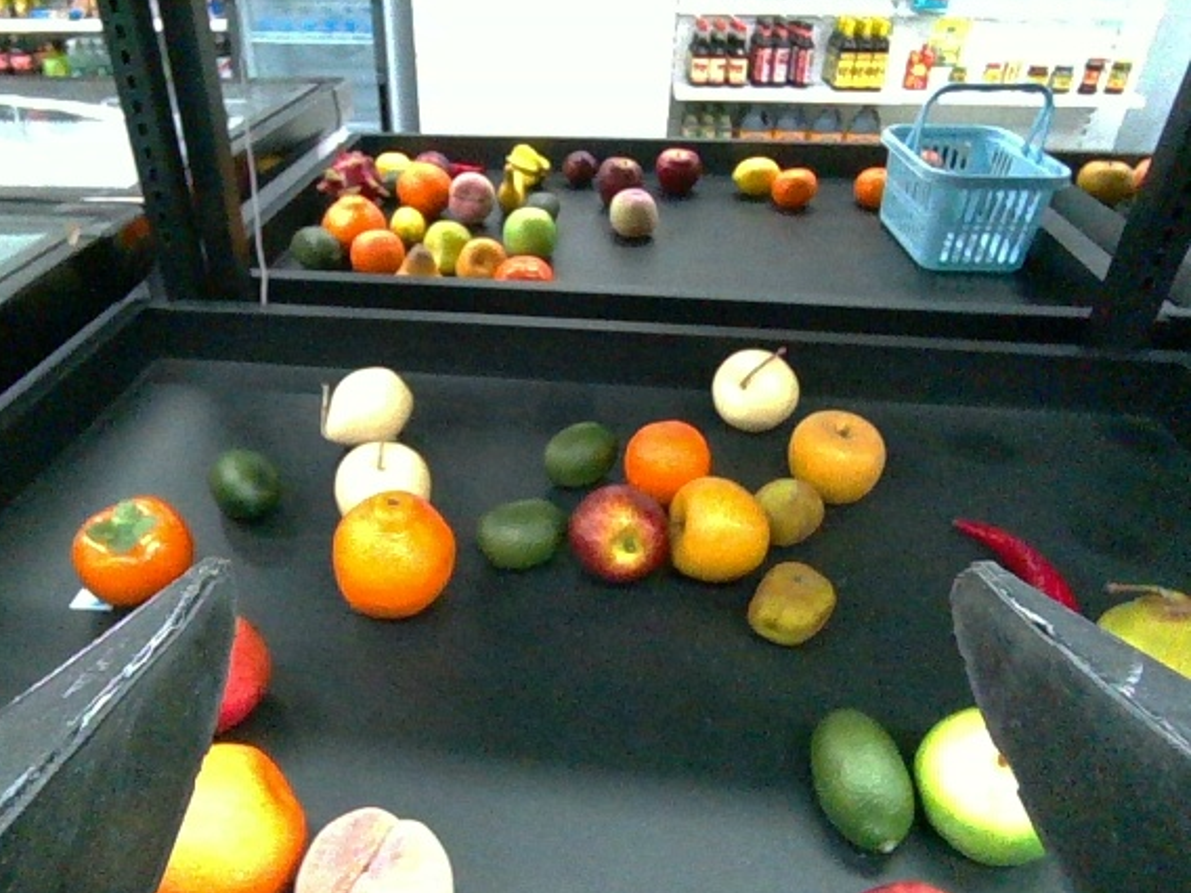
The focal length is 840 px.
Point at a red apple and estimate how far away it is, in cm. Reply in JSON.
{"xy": [619, 525], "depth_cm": 66.8}
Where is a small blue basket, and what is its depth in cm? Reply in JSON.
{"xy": [965, 214], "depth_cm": 135.5}
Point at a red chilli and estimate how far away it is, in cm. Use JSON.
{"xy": [1011, 550], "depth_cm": 70.0}
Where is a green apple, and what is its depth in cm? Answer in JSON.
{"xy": [955, 782], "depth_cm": 49.1}
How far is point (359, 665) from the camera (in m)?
0.623
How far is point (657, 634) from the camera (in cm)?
64.6
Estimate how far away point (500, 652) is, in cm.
63.3
